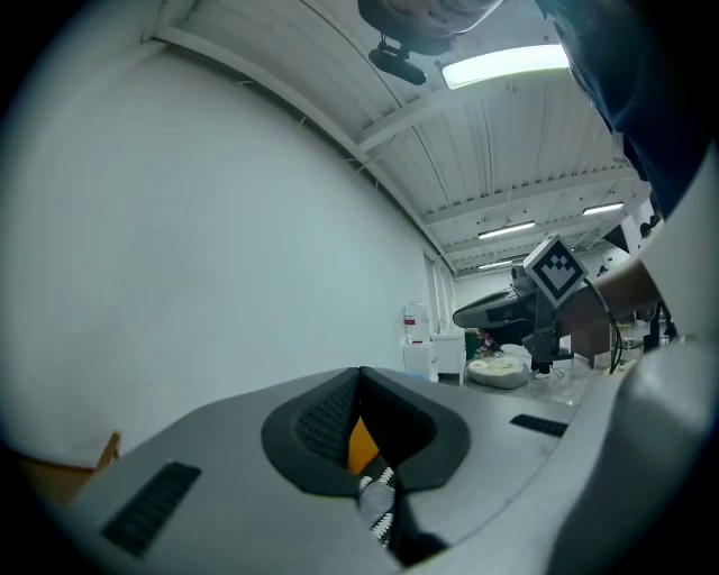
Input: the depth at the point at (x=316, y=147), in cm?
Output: 125.5 cm.
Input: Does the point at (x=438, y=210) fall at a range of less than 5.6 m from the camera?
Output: Yep.
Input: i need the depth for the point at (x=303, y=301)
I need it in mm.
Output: 954 mm.
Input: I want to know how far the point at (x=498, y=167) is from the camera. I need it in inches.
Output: 70.0 in.
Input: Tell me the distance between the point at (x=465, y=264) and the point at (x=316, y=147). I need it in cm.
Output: 538.4 cm.
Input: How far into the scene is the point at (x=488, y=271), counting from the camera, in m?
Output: 4.860 m.
